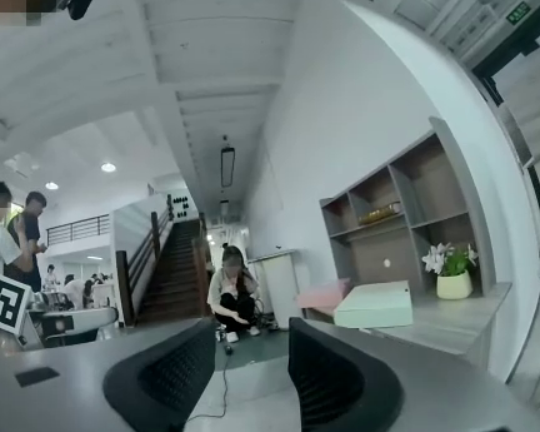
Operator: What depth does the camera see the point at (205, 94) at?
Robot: 1899 mm
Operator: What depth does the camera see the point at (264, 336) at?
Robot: 1577 mm
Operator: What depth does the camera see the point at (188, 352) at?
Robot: 78 mm
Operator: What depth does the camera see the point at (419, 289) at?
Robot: 684 mm
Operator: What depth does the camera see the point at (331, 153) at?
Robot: 1319 mm
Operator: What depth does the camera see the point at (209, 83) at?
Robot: 1572 mm
